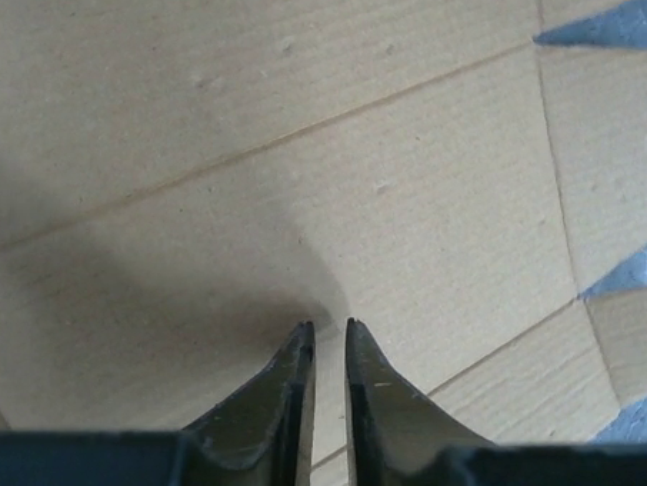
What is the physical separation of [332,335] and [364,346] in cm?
3.2

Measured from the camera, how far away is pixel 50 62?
118 millimetres

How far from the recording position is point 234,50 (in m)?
0.13

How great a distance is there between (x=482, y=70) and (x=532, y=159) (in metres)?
0.03

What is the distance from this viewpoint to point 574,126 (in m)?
0.18

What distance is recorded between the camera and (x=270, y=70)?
13.7 cm

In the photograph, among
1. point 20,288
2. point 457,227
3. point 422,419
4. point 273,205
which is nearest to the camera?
point 422,419

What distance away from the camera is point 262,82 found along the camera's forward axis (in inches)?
5.37

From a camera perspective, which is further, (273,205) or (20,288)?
(273,205)

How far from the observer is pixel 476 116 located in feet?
0.54

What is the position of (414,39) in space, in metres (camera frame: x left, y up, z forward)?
(-0.025, 0.055, 0.152)

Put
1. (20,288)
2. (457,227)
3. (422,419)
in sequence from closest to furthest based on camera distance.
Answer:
1. (422,419)
2. (20,288)
3. (457,227)

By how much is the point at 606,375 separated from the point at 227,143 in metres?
0.17

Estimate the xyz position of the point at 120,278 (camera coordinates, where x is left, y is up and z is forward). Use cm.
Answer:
(4.7, -0.8, 12.9)

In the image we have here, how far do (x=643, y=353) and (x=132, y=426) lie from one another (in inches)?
7.79

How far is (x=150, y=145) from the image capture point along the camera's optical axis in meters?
0.13

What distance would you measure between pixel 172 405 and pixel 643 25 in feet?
0.64

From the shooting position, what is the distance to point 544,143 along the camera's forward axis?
0.585ft

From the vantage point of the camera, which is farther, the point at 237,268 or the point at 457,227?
the point at 457,227

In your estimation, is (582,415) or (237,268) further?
(582,415)

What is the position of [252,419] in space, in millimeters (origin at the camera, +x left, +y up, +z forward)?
(11, -27, 84)

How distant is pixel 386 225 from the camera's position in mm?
157

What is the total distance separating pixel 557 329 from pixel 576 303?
0.01 metres
